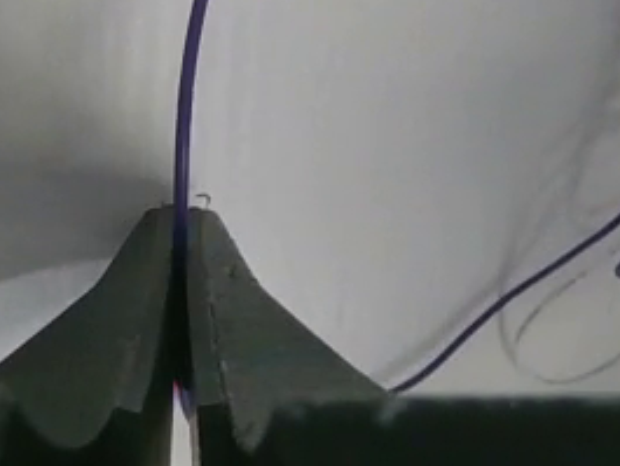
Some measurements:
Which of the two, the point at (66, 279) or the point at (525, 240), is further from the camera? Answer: The point at (525, 240), I'd say.
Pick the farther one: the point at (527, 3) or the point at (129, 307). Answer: The point at (527, 3) is the more distant one.
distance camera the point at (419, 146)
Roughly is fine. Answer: That's 0.18m.
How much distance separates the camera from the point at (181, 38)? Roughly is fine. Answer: Looks like 0.14m.
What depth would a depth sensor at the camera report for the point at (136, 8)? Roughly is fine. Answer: I'd say 0.13m.
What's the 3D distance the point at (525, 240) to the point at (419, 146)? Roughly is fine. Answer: roughly 0.05m
